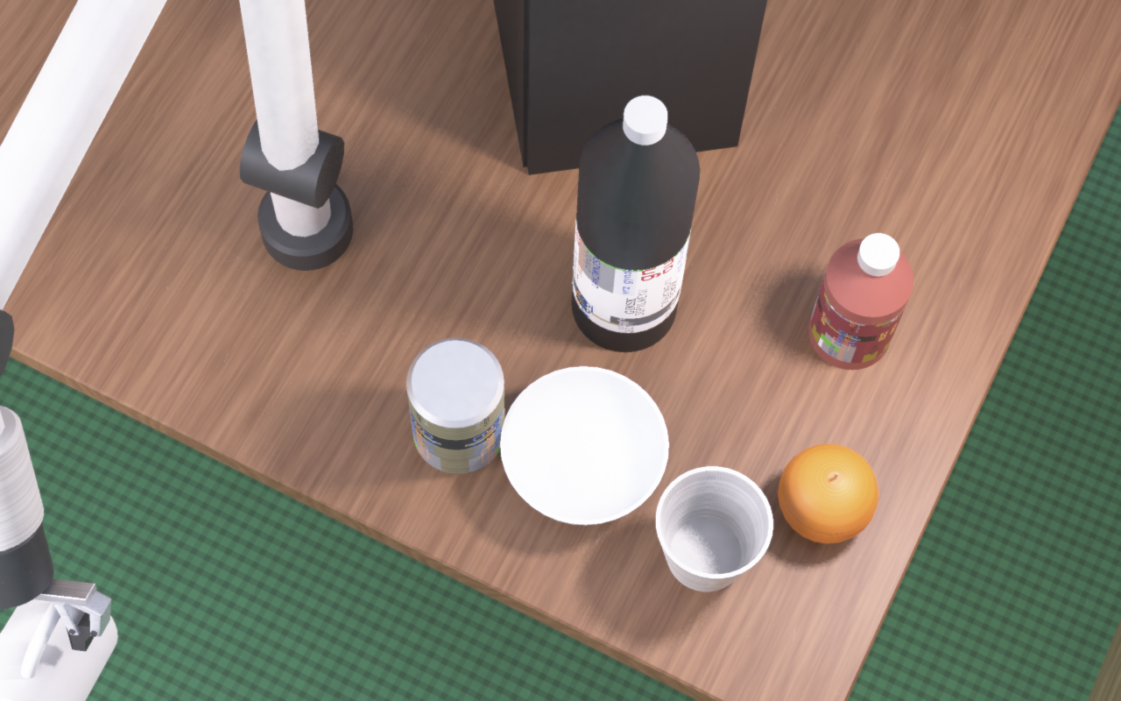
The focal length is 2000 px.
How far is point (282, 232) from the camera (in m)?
1.646
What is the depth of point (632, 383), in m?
1.586
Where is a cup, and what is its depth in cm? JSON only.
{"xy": [713, 527], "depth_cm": 158.4}
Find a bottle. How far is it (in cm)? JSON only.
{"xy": [860, 302], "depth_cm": 154.3}
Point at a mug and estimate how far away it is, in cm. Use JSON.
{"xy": [48, 656], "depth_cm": 134.1}
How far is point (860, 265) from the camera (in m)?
1.527
